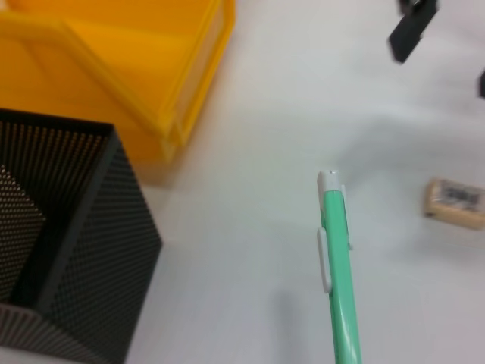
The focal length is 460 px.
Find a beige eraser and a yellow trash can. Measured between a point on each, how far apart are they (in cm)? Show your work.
Beige eraser: pixel (455, 203), depth ~ 26.0 cm
Yellow trash can: pixel (151, 45), depth ~ 34.8 cm
Gap in the image plane ~ 21.8 cm
Depth gap = 34.8 - 26.0 = 8.8 cm
Straight-line distance = sqrt(gap in the image plane**2 + depth gap**2) = sqrt(21.8**2 + 8.8**2) = 23.5 cm
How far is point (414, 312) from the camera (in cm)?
24.3
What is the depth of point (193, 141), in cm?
30.6
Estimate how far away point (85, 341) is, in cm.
18.1
